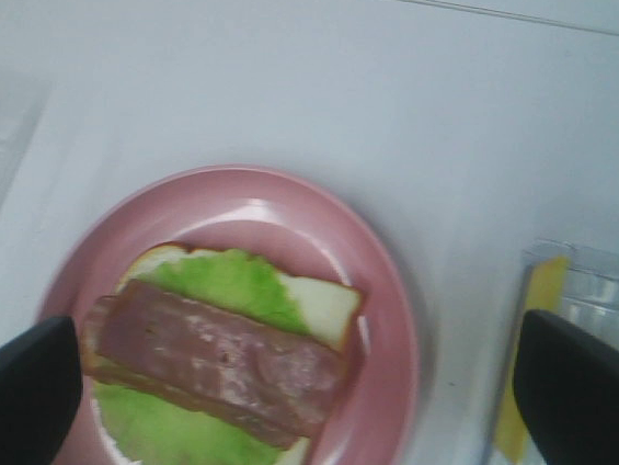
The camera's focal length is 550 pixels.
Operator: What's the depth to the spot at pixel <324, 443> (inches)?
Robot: The depth is 11.4 inches.
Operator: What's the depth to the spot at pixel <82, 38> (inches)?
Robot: The depth is 14.7 inches.
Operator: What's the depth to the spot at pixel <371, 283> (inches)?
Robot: The depth is 11.6 inches.
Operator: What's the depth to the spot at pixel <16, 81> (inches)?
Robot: The depth is 14.6 inches.
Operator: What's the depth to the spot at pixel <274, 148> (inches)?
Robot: The depth is 13.3 inches.
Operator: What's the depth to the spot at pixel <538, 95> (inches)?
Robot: The depth is 12.9 inches.
